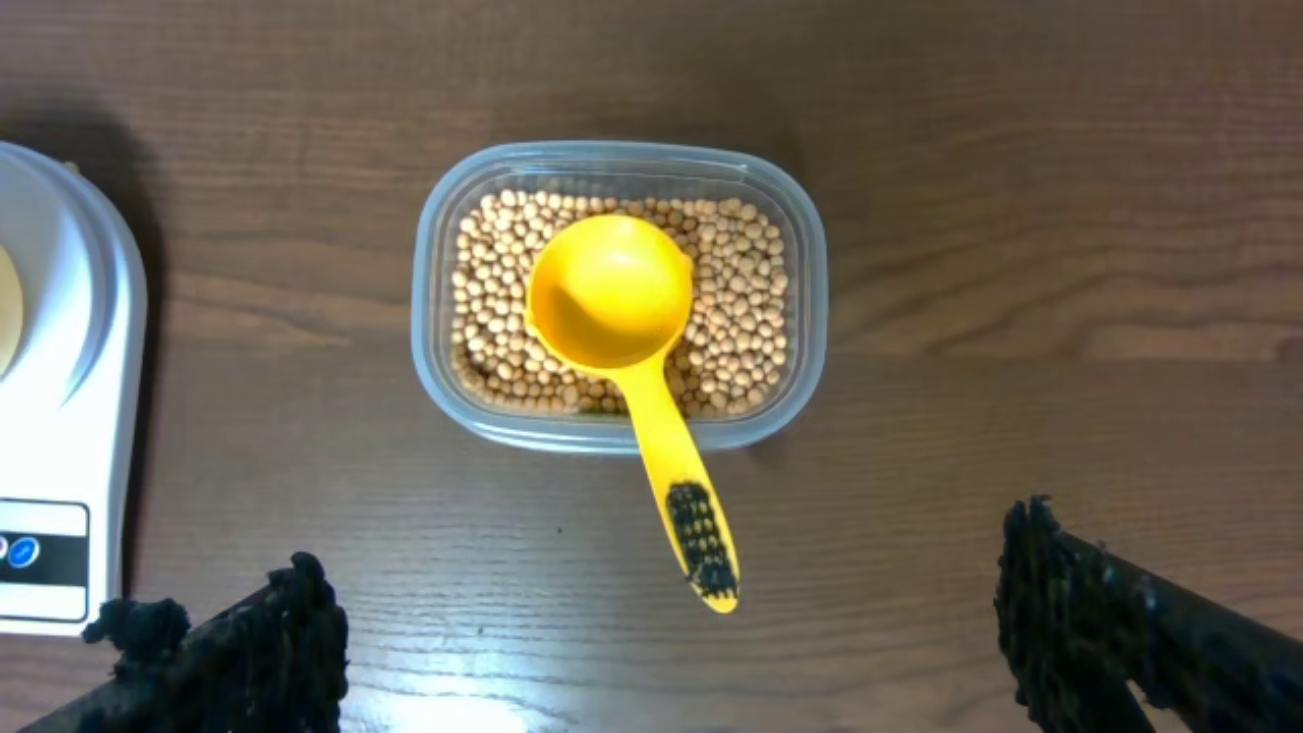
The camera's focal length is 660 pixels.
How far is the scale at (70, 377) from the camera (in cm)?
30.3
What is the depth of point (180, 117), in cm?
32.9
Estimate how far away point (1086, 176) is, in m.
0.351
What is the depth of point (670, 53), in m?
0.341
